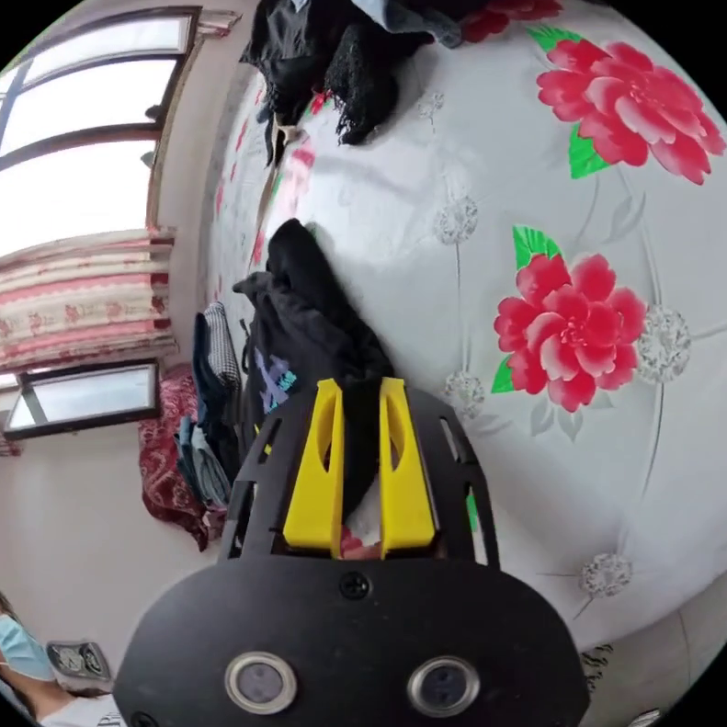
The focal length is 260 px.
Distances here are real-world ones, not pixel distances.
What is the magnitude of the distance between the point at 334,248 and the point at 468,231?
0.656ft

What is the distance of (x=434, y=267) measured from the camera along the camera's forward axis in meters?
0.215

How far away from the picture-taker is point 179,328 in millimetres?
1967

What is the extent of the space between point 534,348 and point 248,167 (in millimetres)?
1023

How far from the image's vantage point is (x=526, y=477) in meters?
0.155

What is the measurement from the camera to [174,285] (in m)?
1.723

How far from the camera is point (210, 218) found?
151.0 centimetres

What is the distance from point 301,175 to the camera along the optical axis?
39.9 cm

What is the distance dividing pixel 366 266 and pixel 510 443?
9.02 inches

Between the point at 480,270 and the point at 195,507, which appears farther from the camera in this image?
the point at 195,507

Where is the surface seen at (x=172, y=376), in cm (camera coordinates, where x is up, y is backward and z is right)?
(-9.3, -208.3, -186.1)

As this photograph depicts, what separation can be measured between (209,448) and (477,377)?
44.84 inches

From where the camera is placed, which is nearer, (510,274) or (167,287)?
(510,274)

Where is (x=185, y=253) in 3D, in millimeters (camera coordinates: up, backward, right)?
(909, -1640, -1383)

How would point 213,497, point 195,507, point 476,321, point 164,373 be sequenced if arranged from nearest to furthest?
point 476,321
point 213,497
point 195,507
point 164,373

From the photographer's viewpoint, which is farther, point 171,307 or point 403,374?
point 171,307

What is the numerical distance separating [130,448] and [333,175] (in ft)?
9.813

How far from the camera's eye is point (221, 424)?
3.071 ft

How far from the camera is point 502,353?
0.175 meters

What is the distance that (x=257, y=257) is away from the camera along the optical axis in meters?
0.611

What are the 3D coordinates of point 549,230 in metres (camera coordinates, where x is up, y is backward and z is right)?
(0.091, -0.137, 0.126)

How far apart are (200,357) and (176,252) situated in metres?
1.417

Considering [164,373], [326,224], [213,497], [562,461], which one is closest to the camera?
[562,461]
